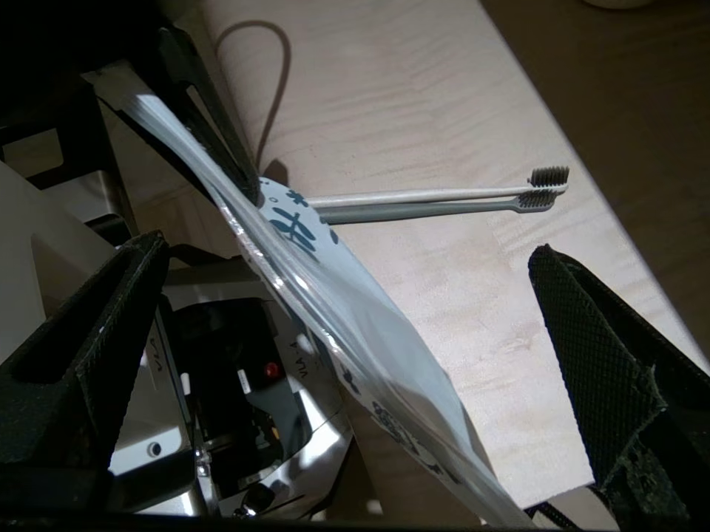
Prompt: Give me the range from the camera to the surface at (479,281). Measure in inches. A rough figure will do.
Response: Looking through the camera, the surface at (479,281) is about 13 inches away.

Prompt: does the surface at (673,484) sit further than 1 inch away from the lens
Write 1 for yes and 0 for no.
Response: 1

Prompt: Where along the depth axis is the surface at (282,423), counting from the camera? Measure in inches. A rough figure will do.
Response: The surface at (282,423) has a depth from the camera of 31 inches.

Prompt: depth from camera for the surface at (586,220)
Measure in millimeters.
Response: The surface at (586,220) lies at roughly 334 millimeters from the camera.

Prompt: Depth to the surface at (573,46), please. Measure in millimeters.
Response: The distance from the camera to the surface at (573,46) is 376 millimeters.

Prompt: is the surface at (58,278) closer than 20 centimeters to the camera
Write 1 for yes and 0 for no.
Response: 0

